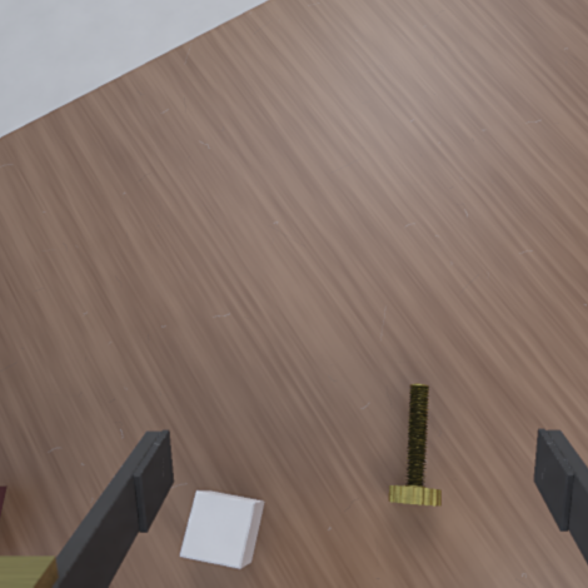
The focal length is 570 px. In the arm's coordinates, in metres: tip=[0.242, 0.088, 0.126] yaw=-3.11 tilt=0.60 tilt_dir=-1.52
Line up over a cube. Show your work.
Cube: at (222, 529)
Going straight down, the gripper lands at: (355, 464)
Gap right in the picture: about -0.045 m
Gap up in the picture: about -0.023 m
Picture right, in the arm's axes = (cos(yaw), sin(yaw)) = (cos(-3.11), sin(-3.11)) = (-1.000, -0.032)
Picture up, in the arm's axes = (-sin(yaw), cos(yaw)) = (0.032, -1.000)
Move = gap right * picture right + gap up * picture up = -0.045 * (-1.000, -0.032) + (-0.023) * (0.032, -1.000) = (0.044, 0.024) m
Target = tip + move = (0.242, 0.088) + (0.044, 0.024) = (0.286, 0.112) m
Distance to move = sqrt(0.044^2 + 0.024^2) = 0.050 m
Lined up to begin with (within 0.02 m)? 0.050 >= 0.02, so no
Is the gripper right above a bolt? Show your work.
Bolt: at (417, 454)
Going straight down, the gripper lands at: (355, 464)
Gap right in the picture: about 0.023 m
Gap up in the picture: about 0.002 m
Picture right, in the arm's axes = (cos(yaw), sin(yaw)) = (cos(-3.11), sin(-3.11)) = (-1.000, -0.032)
Picture up, in the arm's axes = (-sin(yaw), cos(yaw)) = (0.032, -1.000)
Move = gap right * picture right + gap up * picture up = 0.023 * (-1.000, -0.032) + 0.002 * (0.032, -1.000) = (-0.023, -0.003) m
Target = tip + move = (0.242, 0.088) + (-0.023, -0.003) = (0.219, 0.085) m
Distance to move = sqrt((-0.023)^2 + (-0.003)^2) = 0.023 m
Lined up (within 0.02 m)? 0.023 >= 0.02, so no
